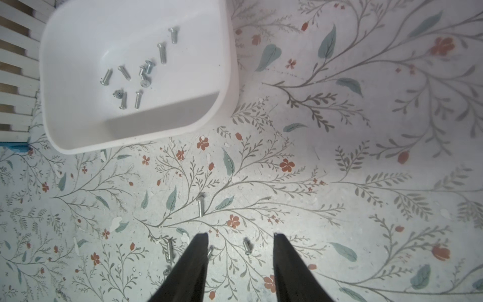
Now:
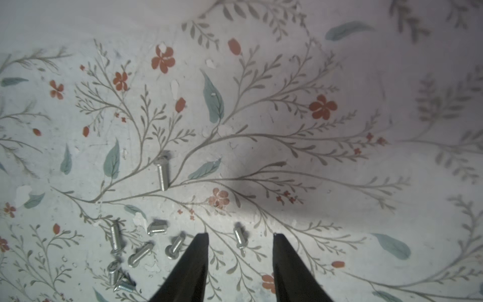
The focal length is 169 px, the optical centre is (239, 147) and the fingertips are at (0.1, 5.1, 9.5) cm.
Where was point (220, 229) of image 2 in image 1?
[235, 243]
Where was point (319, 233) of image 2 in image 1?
[296, 243]
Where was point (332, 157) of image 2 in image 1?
[296, 193]
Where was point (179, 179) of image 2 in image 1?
[209, 209]
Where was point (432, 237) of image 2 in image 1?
[367, 244]
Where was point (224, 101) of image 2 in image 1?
[234, 163]
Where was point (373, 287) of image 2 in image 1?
[339, 285]
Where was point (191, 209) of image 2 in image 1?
[216, 229]
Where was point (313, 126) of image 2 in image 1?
[283, 176]
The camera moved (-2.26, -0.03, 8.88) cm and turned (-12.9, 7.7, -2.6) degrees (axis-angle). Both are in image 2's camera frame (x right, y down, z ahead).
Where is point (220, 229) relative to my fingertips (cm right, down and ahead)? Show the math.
Same point in image 1: (235, 243)
Lens distortion: small, but non-square pixels can throw off triangulation
Depth by eye: about 12.9 cm
Right of the camera: about -1.4 cm
Down from the camera: about 5.8 cm
Offset = (right, down, depth) - fingertips = (-1.4, 5.8, 12.9) - (0.1, 5.1, 9.5) = (-1.5, 0.7, 3.4) cm
Between the fingers? no
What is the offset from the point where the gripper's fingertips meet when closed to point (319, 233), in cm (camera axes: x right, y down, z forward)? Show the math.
Same point in image 1: (296, 243)
Lens distortion: small
Without the rotation = (296, 243) rotated by (12.9, -7.7, 2.6) degrees = (265, 197)
Disparity in x = 265 - 319 = -54 px
Pixels from centre = 265 - 239 = 26 px
Depth = (focal length * move right - pixels from centre * move ahead) / disparity = (169 * (-2.26) - 26 * 8.88) / (-54) = (-381.94 - 230.88) / (-54) = -612.82 / (-54) = 11.3 cm
Right of the camera: about 5.4 cm
Down from the camera: about 5.4 cm
Offset = (right, down, depth) - fingertips = (5.4, 5.4, 11.3) - (0.1, 5.1, 9.5) = (5.3, 0.3, 1.8) cm
Between the fingers? no
